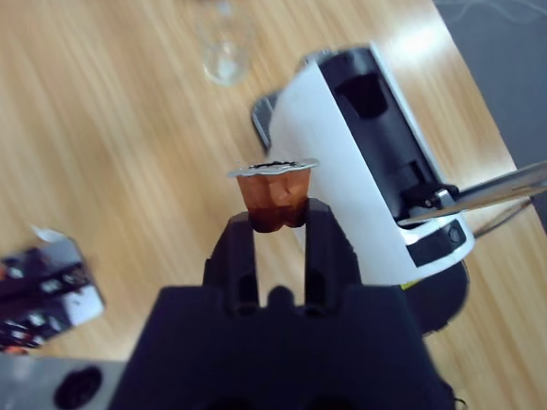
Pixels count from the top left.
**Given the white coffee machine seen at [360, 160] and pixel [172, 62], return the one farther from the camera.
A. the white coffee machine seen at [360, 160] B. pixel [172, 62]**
B.

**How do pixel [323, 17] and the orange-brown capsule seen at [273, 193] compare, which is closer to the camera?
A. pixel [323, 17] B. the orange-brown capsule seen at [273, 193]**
B.

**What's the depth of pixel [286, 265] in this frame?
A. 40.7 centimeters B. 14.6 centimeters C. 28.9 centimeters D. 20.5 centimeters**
A.

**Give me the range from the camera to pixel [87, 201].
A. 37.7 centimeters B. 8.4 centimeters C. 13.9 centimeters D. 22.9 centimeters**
A.

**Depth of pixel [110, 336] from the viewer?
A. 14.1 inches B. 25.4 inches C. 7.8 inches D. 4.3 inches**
A.

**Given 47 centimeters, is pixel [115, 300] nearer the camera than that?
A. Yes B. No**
A.

